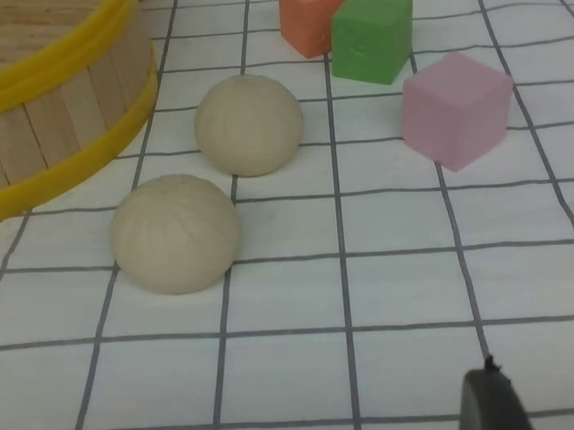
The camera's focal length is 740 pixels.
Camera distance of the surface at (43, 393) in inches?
10.5 inches
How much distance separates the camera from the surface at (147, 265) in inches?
11.4 inches
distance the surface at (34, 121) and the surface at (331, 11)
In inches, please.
6.6 inches
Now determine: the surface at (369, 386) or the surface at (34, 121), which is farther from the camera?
the surface at (34, 121)
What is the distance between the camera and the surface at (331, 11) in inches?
15.9 inches
